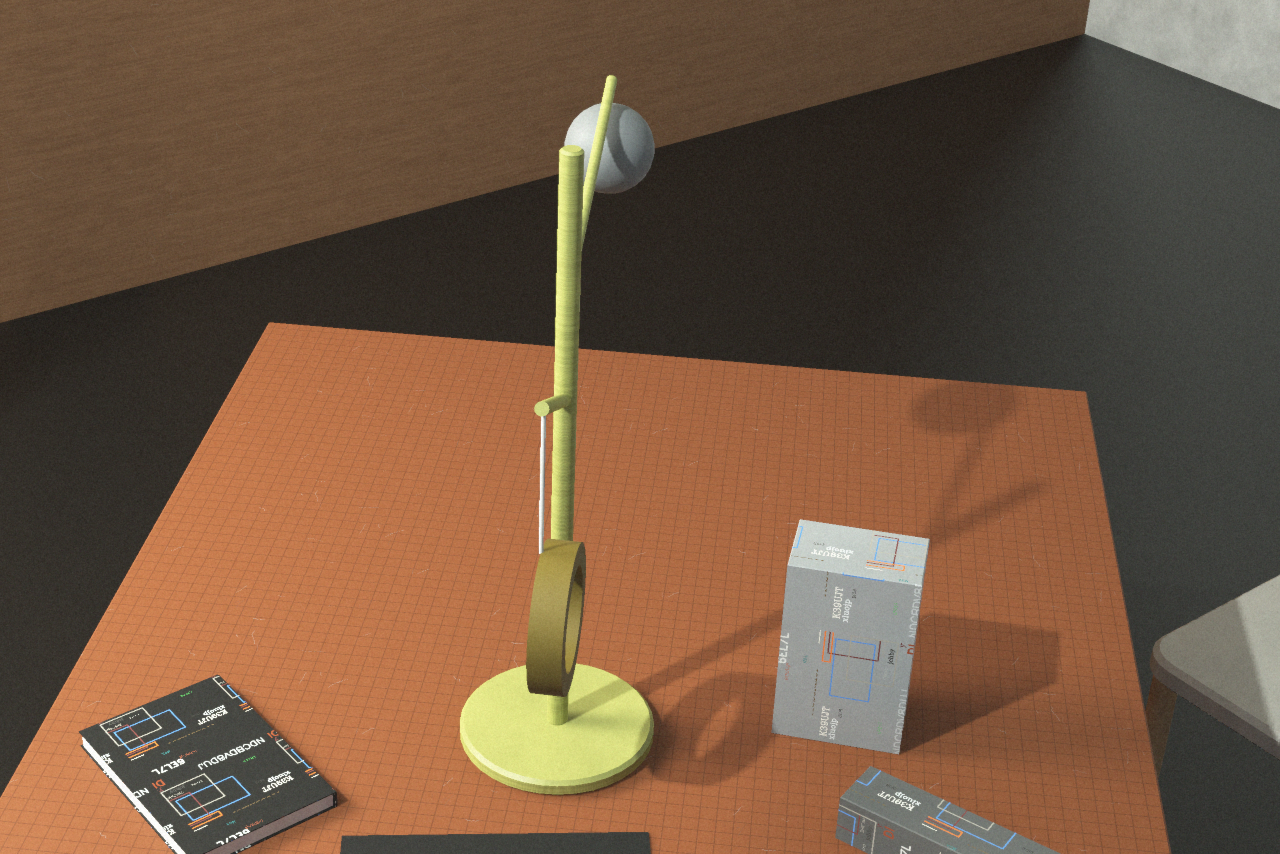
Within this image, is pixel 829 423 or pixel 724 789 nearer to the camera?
pixel 724 789

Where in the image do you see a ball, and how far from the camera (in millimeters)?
(618,148), 1456 millimeters

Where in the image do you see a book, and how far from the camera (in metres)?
(207, 770), 1.483 metres

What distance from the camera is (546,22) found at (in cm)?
400.5

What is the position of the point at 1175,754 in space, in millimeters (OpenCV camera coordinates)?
(705, 431, 2647)

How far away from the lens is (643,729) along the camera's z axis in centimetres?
154.6

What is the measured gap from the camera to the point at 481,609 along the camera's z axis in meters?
1.70

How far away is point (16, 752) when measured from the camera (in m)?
2.56

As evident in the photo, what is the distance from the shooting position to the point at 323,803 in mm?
1469

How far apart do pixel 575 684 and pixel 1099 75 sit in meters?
3.60

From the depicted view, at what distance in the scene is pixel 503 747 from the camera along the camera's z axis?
1521 mm

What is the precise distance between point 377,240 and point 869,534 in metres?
2.50

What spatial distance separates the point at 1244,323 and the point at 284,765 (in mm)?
2674

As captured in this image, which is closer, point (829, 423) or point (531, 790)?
point (531, 790)

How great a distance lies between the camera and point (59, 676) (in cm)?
269.1

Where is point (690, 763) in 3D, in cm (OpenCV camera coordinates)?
(3.9, 25.7, 153.5)

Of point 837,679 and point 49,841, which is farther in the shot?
point 837,679

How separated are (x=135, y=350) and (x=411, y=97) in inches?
30.64

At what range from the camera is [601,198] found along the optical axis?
4099mm
